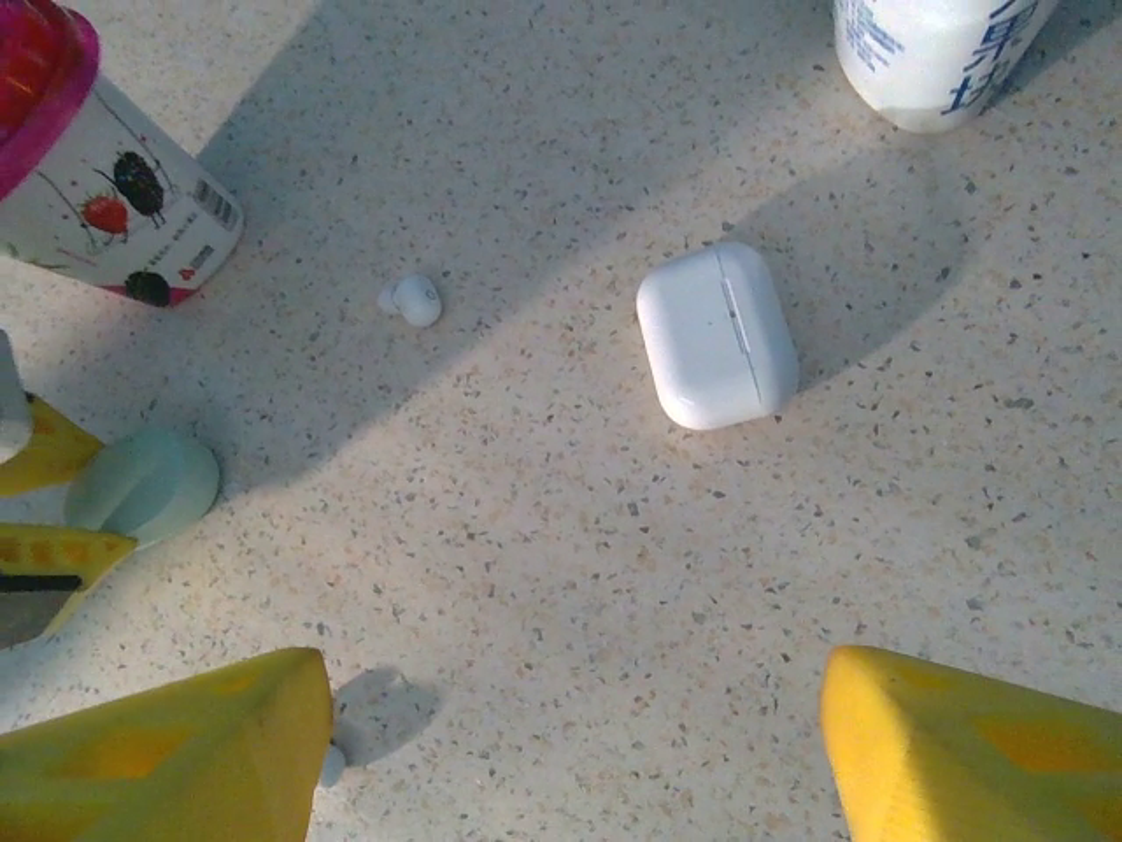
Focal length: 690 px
Which way should the camera pan to push the pink-lidded cup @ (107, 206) out of the frame as quickly as possible: left or right?
(A) left (B) right
B

Would denying that the pink-lidded cup is to the left of the white earbud @ (411, 297) be a mistake?
(A) yes (B) no
A

If the white earbud @ (411, 297) were used as a stand-in for the size of the white charging case @ (719, 342), would that underestimate or overestimate the size of the white charging case @ (719, 342)?
(A) overestimate (B) underestimate
B

Which would you need a smaller bag to carry, the white earbud @ (411, 297) or the white charging case @ (719, 342)?
(A) the white charging case (B) the white earbud
B

